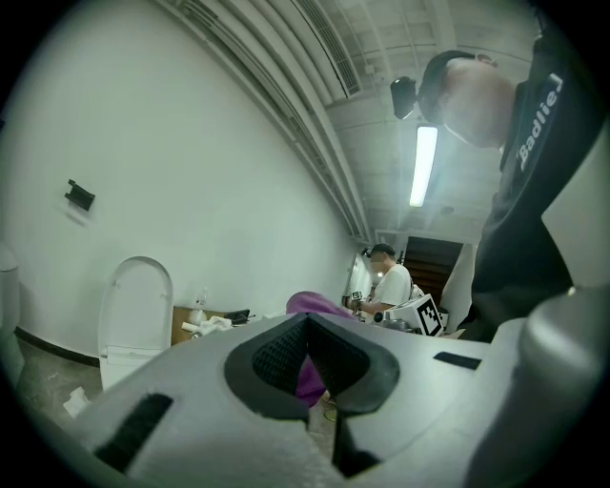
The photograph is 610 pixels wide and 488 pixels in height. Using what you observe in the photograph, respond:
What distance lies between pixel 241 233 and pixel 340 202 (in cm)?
164.5

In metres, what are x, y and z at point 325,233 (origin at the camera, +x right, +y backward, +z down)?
(0.329, -2.284, -0.176)

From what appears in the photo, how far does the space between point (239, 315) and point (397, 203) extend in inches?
103.53

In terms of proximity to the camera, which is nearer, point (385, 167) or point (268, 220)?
point (268, 220)

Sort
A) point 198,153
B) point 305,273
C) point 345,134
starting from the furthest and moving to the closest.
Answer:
point 305,273, point 345,134, point 198,153

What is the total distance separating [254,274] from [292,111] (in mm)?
1602

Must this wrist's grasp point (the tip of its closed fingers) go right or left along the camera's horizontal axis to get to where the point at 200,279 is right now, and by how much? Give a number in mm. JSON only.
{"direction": "left", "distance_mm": 763}

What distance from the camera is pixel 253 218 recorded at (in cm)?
120.6

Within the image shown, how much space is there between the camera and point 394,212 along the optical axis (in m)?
2.33

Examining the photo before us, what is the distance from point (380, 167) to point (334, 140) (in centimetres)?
85.1

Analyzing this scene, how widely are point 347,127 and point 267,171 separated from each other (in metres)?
1.07

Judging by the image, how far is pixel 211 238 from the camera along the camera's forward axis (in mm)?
937

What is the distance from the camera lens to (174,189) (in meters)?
0.68

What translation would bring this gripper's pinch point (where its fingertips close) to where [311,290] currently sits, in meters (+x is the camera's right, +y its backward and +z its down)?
(0.089, -2.061, 0.665)

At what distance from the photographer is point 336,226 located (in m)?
2.62

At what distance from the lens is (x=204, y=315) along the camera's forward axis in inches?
29.49

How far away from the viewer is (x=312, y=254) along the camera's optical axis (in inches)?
80.73

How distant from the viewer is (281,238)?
4.995 ft

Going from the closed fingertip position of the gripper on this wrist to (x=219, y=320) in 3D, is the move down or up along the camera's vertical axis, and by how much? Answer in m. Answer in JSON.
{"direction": "down", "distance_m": 0.430}

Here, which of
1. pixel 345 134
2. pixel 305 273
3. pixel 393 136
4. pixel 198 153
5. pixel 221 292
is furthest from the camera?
pixel 305 273

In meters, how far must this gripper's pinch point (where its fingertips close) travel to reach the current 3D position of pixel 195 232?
1.06

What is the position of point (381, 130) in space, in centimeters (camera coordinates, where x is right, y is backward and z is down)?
(83.0, -120.7, -123.5)

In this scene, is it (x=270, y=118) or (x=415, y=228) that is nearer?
(x=270, y=118)

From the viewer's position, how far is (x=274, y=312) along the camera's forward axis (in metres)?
1.56

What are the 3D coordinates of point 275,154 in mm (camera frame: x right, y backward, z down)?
(-288, -1285, -888)

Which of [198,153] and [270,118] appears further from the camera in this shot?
[270,118]

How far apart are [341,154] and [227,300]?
1.80 metres
